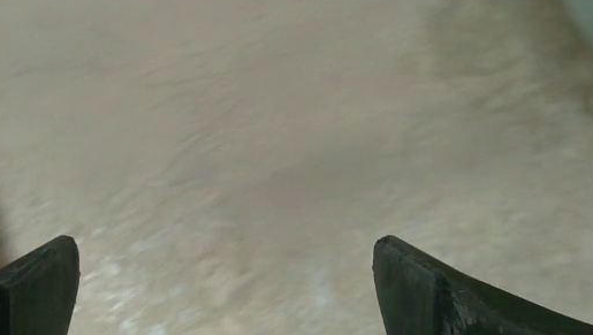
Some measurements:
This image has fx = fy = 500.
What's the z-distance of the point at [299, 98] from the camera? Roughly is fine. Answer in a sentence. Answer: The z-distance from the camera to the point at [299, 98] is 25 cm.
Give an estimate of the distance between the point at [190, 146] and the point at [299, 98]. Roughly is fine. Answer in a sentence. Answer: The direct distance between the point at [190, 146] and the point at [299, 98] works out to 6 cm.
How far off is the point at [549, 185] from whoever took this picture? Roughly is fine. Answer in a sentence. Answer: From the lens, the point at [549, 185] is about 26 cm away.
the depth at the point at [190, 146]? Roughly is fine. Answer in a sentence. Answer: The point at [190, 146] appears at a camera distance of 25 cm.
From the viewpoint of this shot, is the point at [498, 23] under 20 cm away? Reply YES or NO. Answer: NO.
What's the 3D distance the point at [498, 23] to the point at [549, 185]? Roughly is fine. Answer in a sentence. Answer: The vector from the point at [498, 23] to the point at [549, 185] has a length of 8 cm.
